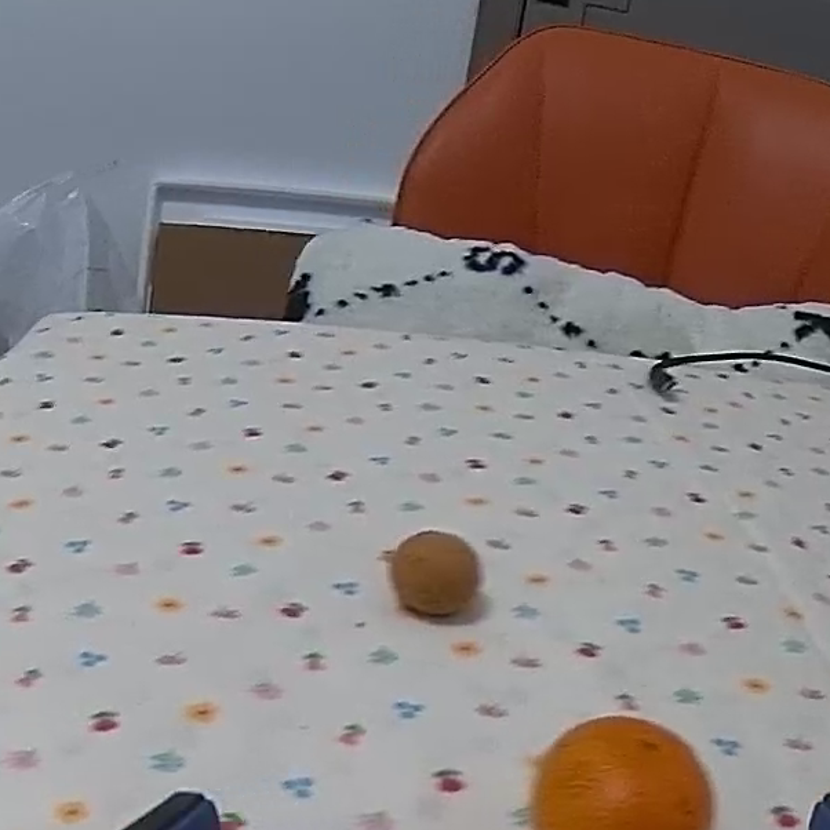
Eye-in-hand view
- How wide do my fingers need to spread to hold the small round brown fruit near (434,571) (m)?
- ~0.027 metres
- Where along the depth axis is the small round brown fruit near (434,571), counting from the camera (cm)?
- ~30.3 centimetres
